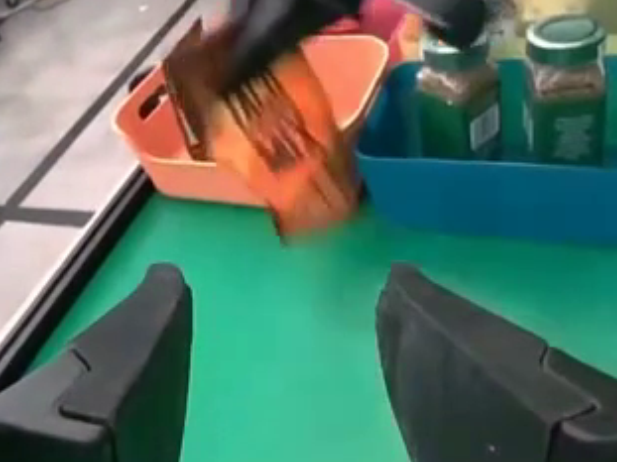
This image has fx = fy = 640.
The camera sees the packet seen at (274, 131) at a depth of 34.6 cm.
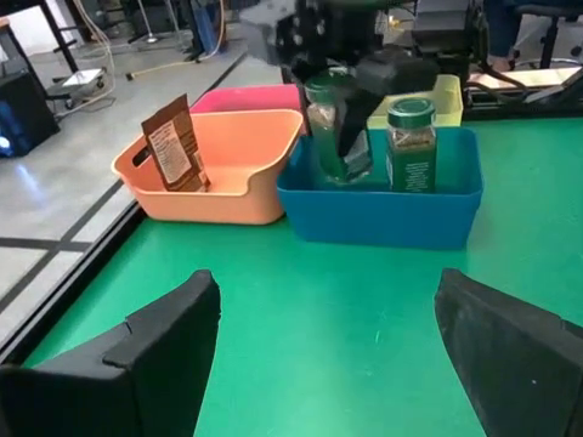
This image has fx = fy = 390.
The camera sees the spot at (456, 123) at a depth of 46.4 cm.
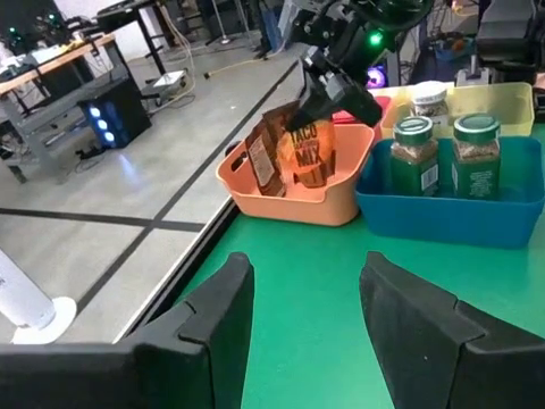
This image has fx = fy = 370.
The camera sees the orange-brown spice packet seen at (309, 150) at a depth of 47.4 cm.
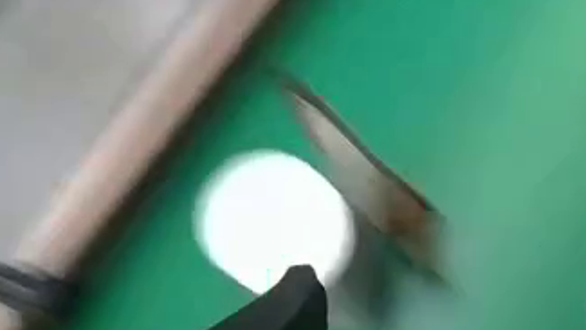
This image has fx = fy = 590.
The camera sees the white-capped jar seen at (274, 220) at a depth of 19.9 cm.
